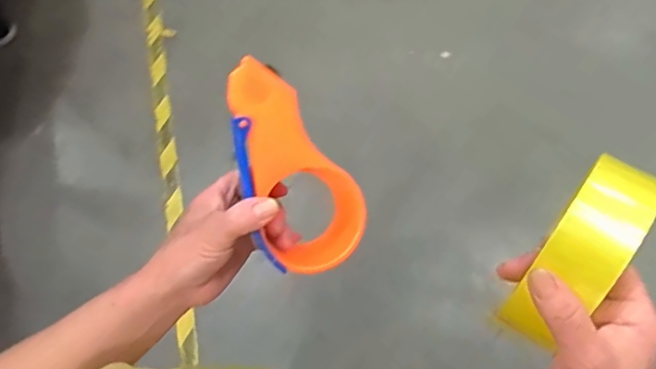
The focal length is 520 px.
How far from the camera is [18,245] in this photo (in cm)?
150.1

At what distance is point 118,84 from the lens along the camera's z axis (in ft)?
5.51

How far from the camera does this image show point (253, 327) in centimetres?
129.4

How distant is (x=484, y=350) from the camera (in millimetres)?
1221

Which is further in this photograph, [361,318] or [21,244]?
[21,244]

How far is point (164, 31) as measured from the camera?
5.739 feet

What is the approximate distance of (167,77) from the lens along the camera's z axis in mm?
1691

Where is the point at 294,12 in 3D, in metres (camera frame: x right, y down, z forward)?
(-0.121, -0.624, 1.884)

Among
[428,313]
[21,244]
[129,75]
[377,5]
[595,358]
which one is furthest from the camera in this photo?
[377,5]

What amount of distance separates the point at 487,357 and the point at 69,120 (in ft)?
4.56

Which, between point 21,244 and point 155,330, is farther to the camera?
point 21,244

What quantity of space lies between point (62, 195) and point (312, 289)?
812mm

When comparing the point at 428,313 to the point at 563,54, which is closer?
the point at 428,313

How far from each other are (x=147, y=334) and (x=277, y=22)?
1.65 meters

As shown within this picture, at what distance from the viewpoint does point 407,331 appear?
4.109 feet

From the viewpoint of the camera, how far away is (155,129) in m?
1.61

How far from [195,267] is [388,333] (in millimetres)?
983

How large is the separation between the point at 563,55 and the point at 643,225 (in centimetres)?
206.5

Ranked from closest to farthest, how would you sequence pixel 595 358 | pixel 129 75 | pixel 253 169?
pixel 595 358 < pixel 253 169 < pixel 129 75

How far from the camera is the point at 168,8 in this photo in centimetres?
182.2

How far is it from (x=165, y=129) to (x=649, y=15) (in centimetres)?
177.6

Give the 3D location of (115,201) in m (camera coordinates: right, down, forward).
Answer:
(-0.665, 0.052, 1.626)

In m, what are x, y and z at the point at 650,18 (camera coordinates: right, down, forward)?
(1.185, -0.612, 1.915)
